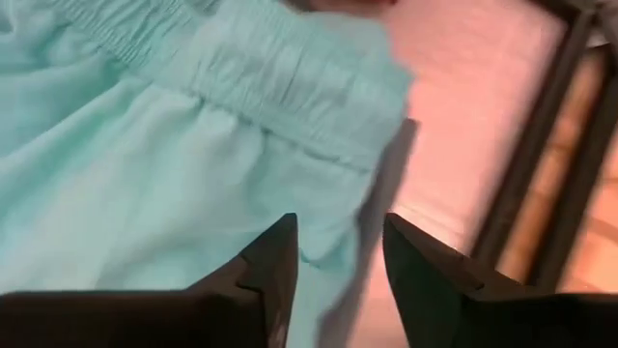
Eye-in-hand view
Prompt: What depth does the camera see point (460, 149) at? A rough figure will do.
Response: Point (460, 149) sits about 10 inches away.

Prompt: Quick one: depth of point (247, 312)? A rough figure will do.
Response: The depth is 2 inches.

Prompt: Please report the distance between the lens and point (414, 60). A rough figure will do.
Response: About 11 inches from the camera.

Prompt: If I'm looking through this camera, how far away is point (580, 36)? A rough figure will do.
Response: Somewhere near 11 inches.

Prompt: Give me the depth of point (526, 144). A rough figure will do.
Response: Approximately 11 inches.

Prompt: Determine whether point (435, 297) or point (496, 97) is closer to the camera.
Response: The closer one is point (435, 297).

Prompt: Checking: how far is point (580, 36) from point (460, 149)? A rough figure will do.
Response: About 6 inches.

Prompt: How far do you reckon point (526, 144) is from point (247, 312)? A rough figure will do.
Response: About 12 inches, straight-line.

